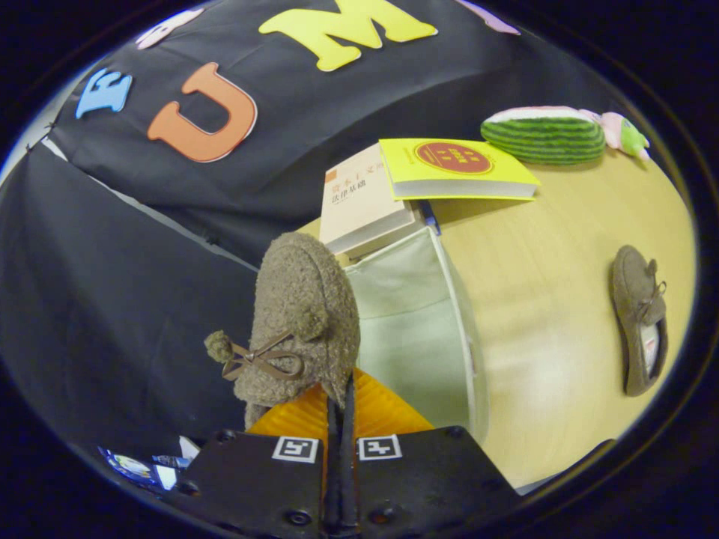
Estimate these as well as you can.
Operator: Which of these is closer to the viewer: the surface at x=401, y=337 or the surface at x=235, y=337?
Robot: The surface at x=401, y=337
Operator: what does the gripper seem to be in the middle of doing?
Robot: moving a fuzzy shoe
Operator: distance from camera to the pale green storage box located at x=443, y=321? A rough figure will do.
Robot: 35cm
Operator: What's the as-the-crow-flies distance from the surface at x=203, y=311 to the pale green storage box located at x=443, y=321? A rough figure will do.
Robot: 75cm
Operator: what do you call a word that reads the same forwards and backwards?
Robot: it's called a palindrome.
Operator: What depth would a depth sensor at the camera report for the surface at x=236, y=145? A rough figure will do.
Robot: 51cm
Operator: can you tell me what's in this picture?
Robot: a gripper holds a fuzzy brown slipper near a pale green bin on a wooden table, with two books, a watermelon-like plush, another shoe and colorful letters on black cloth around it.
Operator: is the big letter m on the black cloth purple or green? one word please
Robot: yellow
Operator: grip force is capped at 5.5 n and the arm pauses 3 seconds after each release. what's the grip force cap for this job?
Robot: 5.5 n
